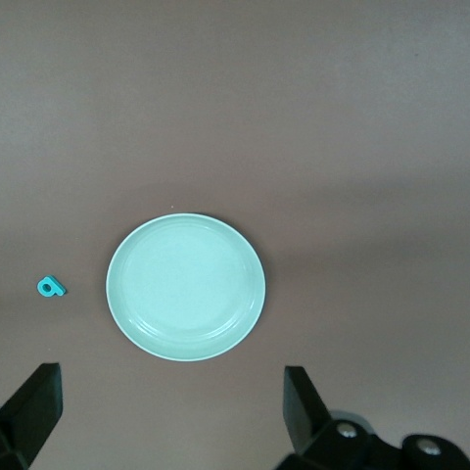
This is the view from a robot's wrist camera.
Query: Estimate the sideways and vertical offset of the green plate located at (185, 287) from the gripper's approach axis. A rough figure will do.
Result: 1 cm left, 4 cm down.
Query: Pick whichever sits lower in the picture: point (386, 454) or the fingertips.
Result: Point (386, 454).
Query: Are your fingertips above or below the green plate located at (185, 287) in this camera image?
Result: Below.
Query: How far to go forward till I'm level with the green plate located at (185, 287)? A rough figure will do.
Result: 33 cm.
